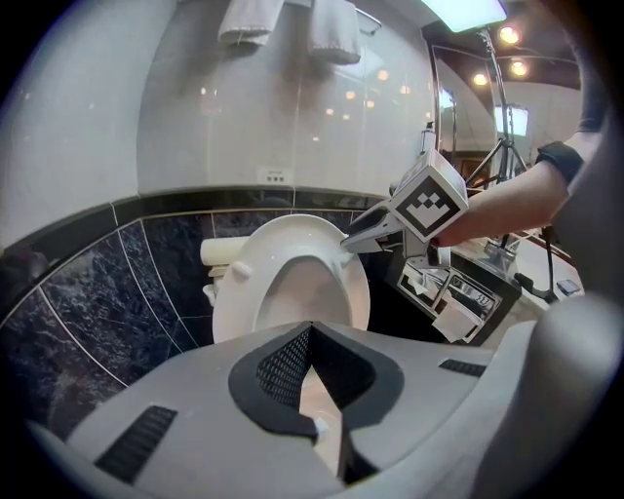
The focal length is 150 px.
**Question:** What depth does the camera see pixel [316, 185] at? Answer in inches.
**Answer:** 17.3 in.

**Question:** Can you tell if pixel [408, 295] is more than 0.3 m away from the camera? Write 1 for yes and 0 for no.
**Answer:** 1

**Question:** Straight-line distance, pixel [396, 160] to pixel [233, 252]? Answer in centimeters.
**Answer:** 67.4 cm.

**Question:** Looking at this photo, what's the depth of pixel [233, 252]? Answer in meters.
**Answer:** 0.355 m.

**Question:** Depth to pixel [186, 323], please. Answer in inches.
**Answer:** 18.4 in.

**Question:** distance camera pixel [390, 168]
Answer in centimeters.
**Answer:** 50.2 cm.

